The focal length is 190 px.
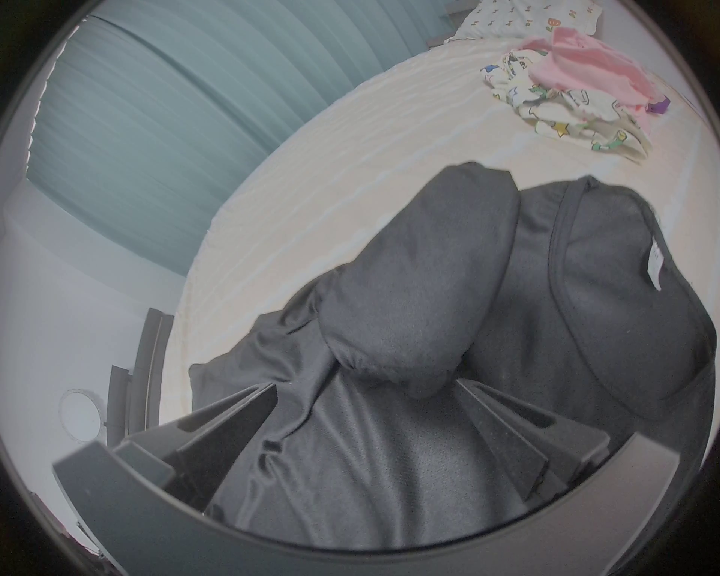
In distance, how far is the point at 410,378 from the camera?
0.107 metres

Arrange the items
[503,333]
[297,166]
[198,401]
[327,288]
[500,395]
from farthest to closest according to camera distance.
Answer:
[297,166], [198,401], [327,288], [503,333], [500,395]

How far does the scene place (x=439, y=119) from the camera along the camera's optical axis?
21.1 cm

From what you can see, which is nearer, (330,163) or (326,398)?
(326,398)

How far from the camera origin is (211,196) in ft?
3.959

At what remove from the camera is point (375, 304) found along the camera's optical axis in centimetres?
13.4

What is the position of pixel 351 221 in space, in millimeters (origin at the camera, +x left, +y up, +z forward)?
(9, 75, 211)

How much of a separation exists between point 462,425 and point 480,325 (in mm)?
57

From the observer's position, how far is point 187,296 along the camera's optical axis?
58.2cm

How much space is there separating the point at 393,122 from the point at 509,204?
0.960 feet

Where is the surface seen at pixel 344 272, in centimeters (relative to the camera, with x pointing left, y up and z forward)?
(1.3, 1.4, 16.4)

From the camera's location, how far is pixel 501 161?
0.137 meters

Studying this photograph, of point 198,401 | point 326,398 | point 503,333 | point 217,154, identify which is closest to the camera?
point 503,333

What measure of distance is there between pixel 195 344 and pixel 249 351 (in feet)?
0.997

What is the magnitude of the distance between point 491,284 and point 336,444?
146 mm

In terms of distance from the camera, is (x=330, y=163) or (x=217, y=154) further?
(x=217, y=154)

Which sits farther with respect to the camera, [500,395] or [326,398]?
[326,398]

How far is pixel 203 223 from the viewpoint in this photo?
1.381 metres

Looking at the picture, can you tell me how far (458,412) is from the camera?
88 mm

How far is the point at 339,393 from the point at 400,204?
0.576 ft

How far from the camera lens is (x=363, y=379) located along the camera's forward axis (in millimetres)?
121

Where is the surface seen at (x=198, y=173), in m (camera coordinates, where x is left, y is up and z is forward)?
(1.173, 0.833, 1.023)

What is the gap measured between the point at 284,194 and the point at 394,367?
0.416 meters
